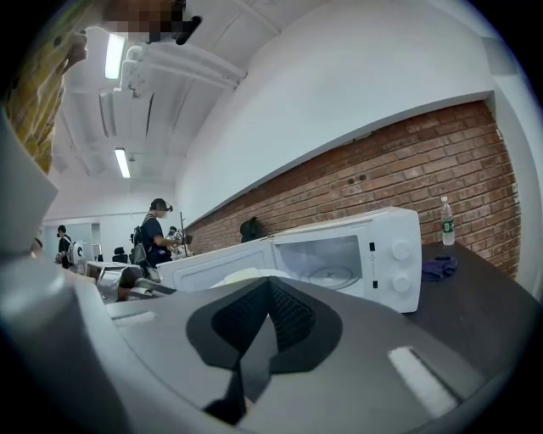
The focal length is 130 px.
Input: Would you say pixel 346,207 is behind pixel 193,228, depth-wise, from the camera's view?
Output: no
Input: Would you say pixel 321,115 is behind pixel 270,285, depth-wise, from the camera's view?
Output: yes
Input: Would you say pixel 375,206 is behind pixel 326,153, depth-wise, from the camera's view?
Output: no
Input: From this vantage point, how far off is pixel 275,114? Give it in cm.
Output: 86.4 cm
